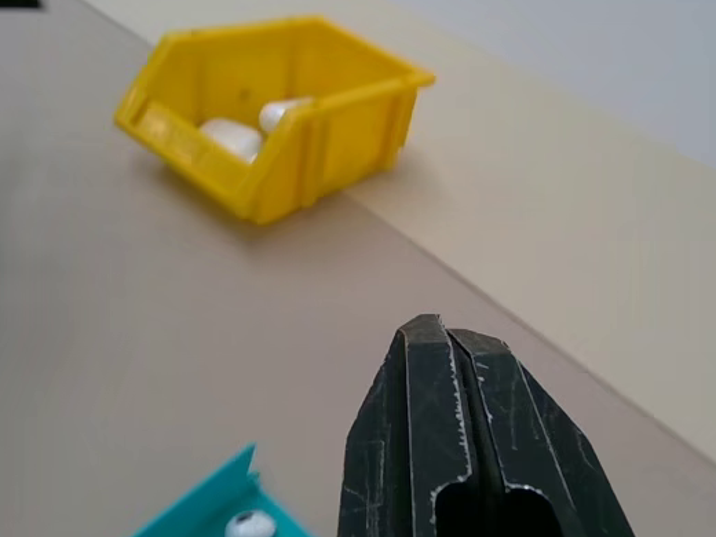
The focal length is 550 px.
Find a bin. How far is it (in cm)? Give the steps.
Pixel: (223, 72)
Edge pixels: (153, 52), (383, 170)
Apparent size = √((383 - 153)² + (170 - 52)²) = 259 px
Real size ≈ 17.1 cm
Depth = focal length · real size / apparent size = 550 · 17.1 / 259 = 36.3 cm
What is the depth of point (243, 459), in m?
0.205
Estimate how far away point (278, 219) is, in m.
0.351
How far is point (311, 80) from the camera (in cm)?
44.3
